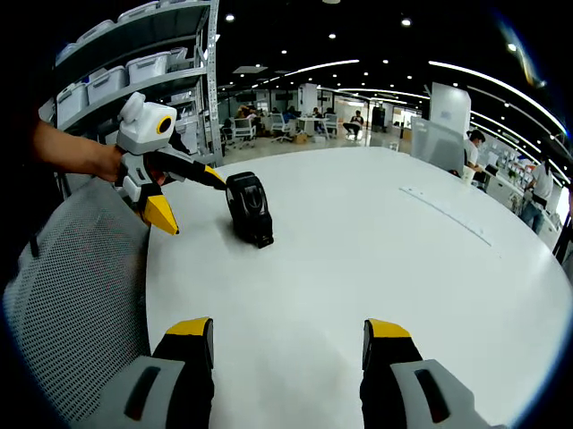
Who is nearer to the camera, the point at (426, 113) or the tape measure located at (250, 207)?
Out of the point at (426, 113) and the tape measure located at (250, 207), closest to the camera is the tape measure located at (250, 207).
Please compute the straight-line distance between the point at (440, 297) and the tape measure located at (250, 207).
The distance separating the point at (440, 297) and the tape measure located at (250, 207) is roughly 28.1 cm.
distance camera the point at (332, 69)
Along the camera's viewing axis, the point at (332, 69) is 373.3 cm out.
The point at (275, 343) or the point at (231, 261), farther from camera?
Of the two, the point at (275, 343) and the point at (231, 261), the farther is the point at (231, 261).
Check whether the distance from the camera to the point at (333, 117) exceeds 1000 cm. True or false?
false
Which of these is closer to the viewer: the point at (440, 297) or the point at (166, 147)?
The nearer to the camera, of the point at (440, 297) and the point at (166, 147), is the point at (440, 297).
What's the straight distance from the point at (333, 117) over to the point at (231, 261)?
The distance from the point at (333, 117) to the point at (231, 261) is 537.9 cm.
